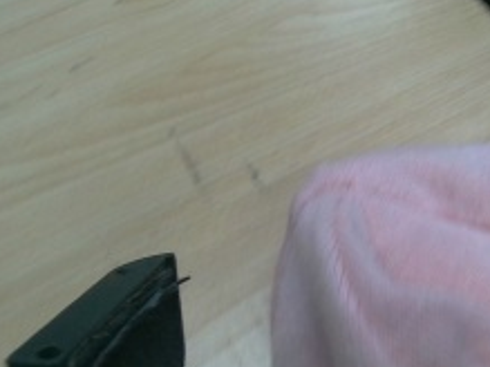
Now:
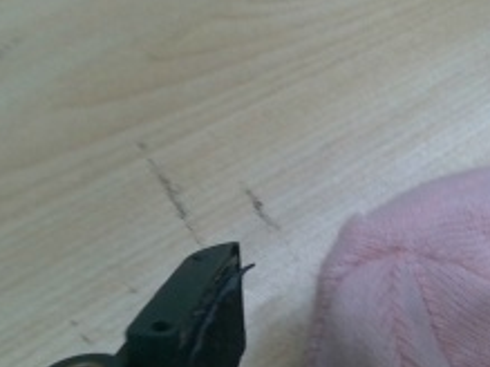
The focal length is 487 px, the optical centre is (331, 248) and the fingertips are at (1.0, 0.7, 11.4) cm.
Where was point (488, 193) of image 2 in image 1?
[422, 153]
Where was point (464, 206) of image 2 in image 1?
[402, 160]
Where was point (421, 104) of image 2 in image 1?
[387, 106]
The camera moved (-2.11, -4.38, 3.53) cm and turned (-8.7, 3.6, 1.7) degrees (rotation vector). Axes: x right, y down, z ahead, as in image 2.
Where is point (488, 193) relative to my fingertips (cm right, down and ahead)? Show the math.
Match in image 1: (422, 153)
Lens distortion: small
With the camera's turn undone = (422, 153) rotated by (8.7, -3.6, -1.7) degrees = (390, 72)
Disparity in y = 72 - 193 = -121 px
Pixels from centre = 72 - 248 = -176 px
Depth = (focal length * move down - pixels from centre * move ahead) / disparity = (487 * (-4.38) - (-176) * 3.53) / (-121) = (-2133.06 - (-621.28)) / (-121) = -1511.78 / (-121) = 12.5 cm
Right of the camera = (x - centre x) * depth / focal length = (488 - 331) * 12.5 / 487 = 4.0 cm
Down from the camera = (y - centre y) * depth / focal length = (193 - 248) * 12.5 / 487 = -1.4 cm
From the fingertips = (right, down, depth) - fingertips = (4.0, -1.4, 12.5) - (1.0, 0.7, 11.4) = (3.0, -2.1, 1.1) cm
Would closing now pinch that exact spot? no
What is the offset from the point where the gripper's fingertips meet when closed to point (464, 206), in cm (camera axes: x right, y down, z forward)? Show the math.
Match in image 1: (402, 160)
Lens distortion: small
With the camera's turn undone = (402, 160) rotated by (8.7, -3.6, -1.7) degrees = (369, 80)
Disparity in y = 80 - 206 = -126 px
Pixels from centre = 80 - 248 = -168 px
Depth = (focal length * move down - pixels from centre * move ahead) / disparity = (487 * (-4.38) - (-168) * 3.53) / (-126) = (-2133.06 - (-593.04)) / (-126) = -1540.02 / (-126) = 12.2 cm
Right of the camera = (x - centre x) * depth / focal length = (464 - 331) * 12.2 / 487 = 3.3 cm
Down from the camera = (y - centre y) * depth / focal length = (206 - 248) * 12.2 / 487 = -1.1 cm
From the fingertips = (right, down, depth) - fingertips = (3.3, -1.1, 12.2) - (1.0, 0.7, 11.4) = (2.3, -1.8, 0.8) cm
Would closing now pinch that exact spot? maybe
